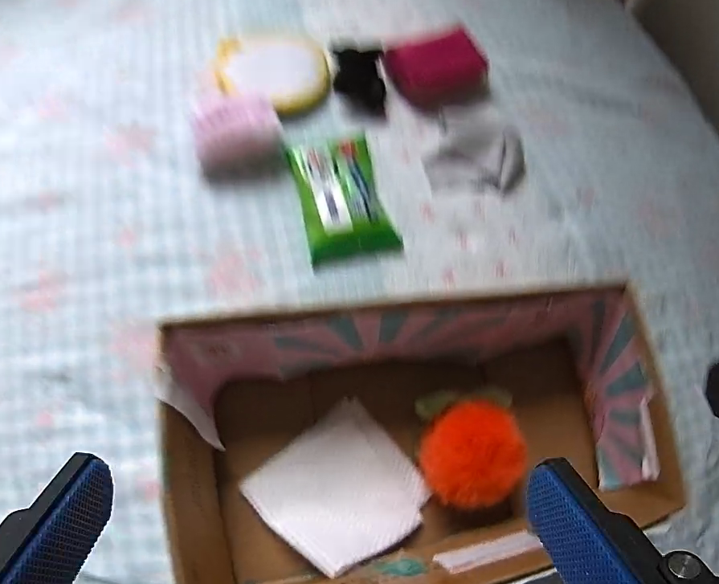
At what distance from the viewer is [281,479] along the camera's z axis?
0.313 metres

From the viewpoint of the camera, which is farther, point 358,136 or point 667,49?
point 667,49

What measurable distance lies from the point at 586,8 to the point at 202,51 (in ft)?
1.757

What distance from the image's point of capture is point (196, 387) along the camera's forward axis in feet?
0.955

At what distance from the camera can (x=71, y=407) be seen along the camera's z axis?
316 mm

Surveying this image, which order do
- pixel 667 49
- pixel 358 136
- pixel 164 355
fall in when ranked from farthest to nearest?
pixel 667 49 → pixel 358 136 → pixel 164 355

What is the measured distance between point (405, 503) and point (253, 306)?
181 millimetres

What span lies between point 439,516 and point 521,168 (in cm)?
31.9

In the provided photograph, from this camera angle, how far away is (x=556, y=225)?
43.1cm

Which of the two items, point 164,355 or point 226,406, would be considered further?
point 226,406

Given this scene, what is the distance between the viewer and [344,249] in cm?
38.4

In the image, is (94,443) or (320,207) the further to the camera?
(320,207)

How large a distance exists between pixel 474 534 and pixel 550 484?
0.242m

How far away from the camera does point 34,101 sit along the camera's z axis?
1.335 ft

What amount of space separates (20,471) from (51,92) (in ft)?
1.222

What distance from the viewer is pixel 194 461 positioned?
10.44 inches

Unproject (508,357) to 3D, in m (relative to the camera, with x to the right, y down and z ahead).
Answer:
(0.116, 0.049, 0.371)

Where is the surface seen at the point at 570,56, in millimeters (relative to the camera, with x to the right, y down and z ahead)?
(266, -293, 528)

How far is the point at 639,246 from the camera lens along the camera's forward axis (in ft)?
1.435

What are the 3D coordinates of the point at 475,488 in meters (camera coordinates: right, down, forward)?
(0.074, 0.121, 0.288)

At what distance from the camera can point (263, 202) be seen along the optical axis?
0.400m

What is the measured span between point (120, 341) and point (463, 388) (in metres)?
0.259

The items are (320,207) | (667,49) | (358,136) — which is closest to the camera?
(320,207)
